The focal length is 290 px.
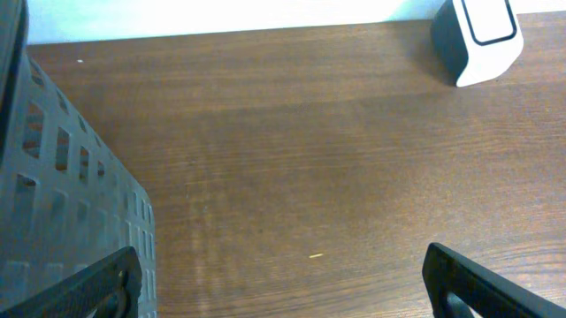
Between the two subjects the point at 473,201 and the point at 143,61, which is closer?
the point at 473,201

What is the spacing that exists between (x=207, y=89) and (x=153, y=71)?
9.2 centimetres

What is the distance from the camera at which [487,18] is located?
401mm

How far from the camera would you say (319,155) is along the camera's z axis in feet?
1.296

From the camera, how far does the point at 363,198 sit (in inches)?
14.76

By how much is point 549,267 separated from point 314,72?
0.399 m

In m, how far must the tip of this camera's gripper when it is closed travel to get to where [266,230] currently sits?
0.266

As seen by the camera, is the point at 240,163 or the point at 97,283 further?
the point at 240,163

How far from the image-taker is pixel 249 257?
1.122ft

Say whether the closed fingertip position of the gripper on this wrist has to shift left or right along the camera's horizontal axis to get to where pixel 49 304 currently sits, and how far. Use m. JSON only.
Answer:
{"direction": "left", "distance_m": 0.050}

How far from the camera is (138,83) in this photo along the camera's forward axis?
0.429m

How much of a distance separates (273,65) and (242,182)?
19.5cm

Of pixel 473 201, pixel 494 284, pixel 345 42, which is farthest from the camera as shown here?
pixel 345 42

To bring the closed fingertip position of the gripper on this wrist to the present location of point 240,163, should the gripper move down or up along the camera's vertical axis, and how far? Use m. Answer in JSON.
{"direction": "up", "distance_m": 0.028}

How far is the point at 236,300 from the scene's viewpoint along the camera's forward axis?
32.4 cm

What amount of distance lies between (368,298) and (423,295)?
2.57 inches

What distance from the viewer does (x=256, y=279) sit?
333 mm

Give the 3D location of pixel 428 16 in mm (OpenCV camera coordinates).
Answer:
(250, -250, 494)

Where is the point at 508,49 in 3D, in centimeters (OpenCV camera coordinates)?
(31.8, -15.6, 40.2)

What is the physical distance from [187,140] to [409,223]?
316 millimetres

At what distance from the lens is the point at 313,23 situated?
0.481 metres

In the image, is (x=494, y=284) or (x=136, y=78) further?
(x=136, y=78)

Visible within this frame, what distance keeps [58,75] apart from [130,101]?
0.410 feet

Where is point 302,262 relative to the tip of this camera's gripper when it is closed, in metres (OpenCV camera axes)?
(0.023, 0.089, 0.247)

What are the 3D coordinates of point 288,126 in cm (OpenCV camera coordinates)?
(0.6, -4.7, 41.0)

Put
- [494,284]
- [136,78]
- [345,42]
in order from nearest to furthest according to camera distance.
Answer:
[494,284], [136,78], [345,42]

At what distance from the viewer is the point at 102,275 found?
7.7cm
